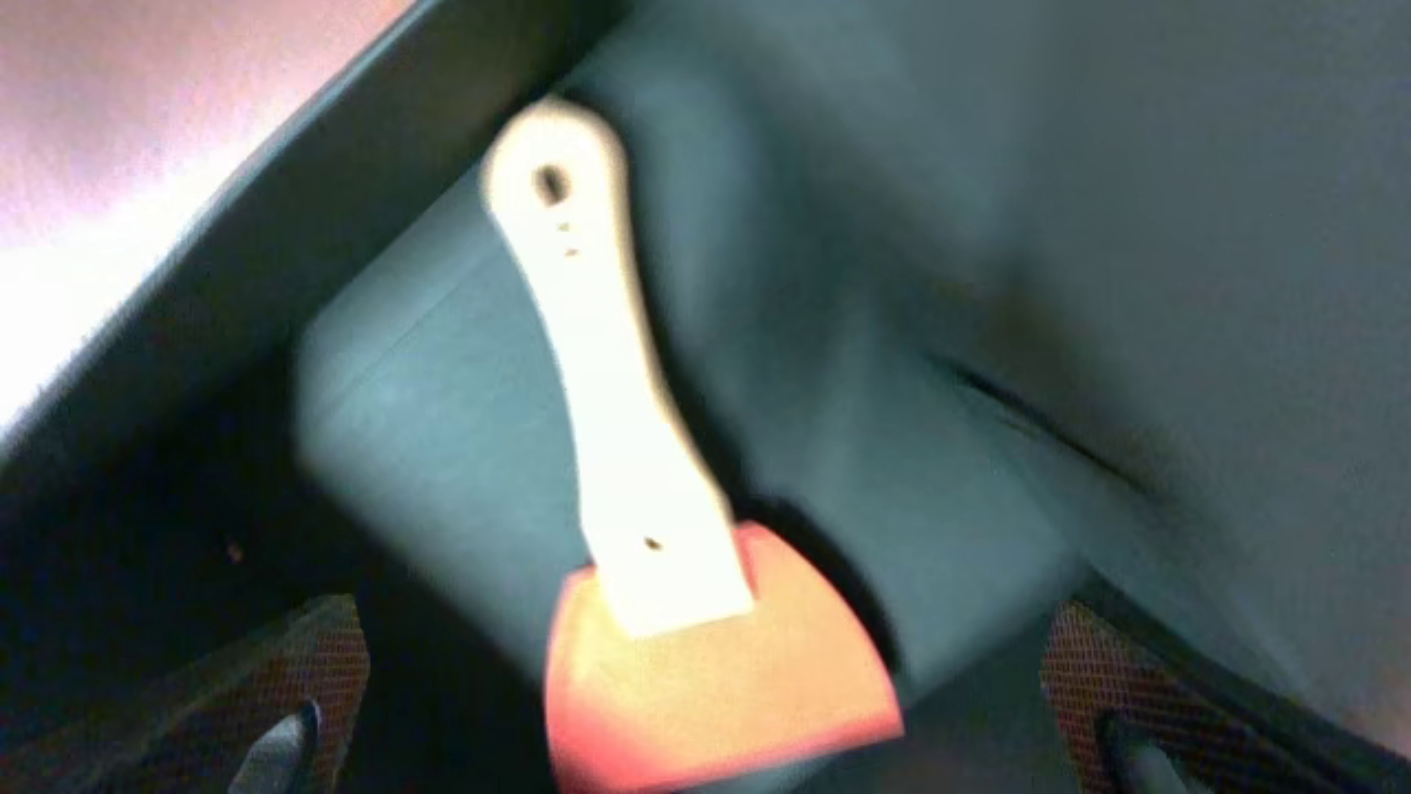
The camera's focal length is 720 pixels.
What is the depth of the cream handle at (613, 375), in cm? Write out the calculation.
Physical span ≈ 13.8 cm
Edges: (533, 106), (687, 624)
Span in pixels = √((687 - 533)² + (624 - 106)²) = 540 px
Depth = focal length × physical span / span in pixels = 720 × 13.8 / 540 = 18.4 cm
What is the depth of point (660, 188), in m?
0.182
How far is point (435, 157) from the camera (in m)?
0.149
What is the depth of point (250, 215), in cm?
10.6
